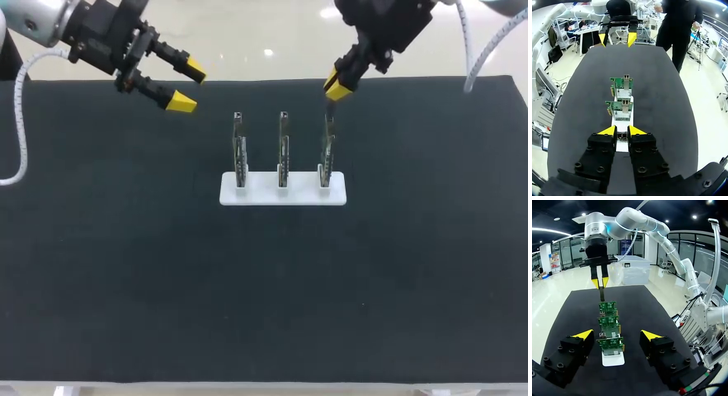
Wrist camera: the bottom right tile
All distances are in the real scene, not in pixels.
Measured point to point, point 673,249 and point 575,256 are 5.79 m apart.
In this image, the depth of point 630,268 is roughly 2.30 m.
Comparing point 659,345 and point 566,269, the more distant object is point 566,269.
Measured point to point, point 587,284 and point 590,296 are 2.33 m apart.
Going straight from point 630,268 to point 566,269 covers 4.88 m.
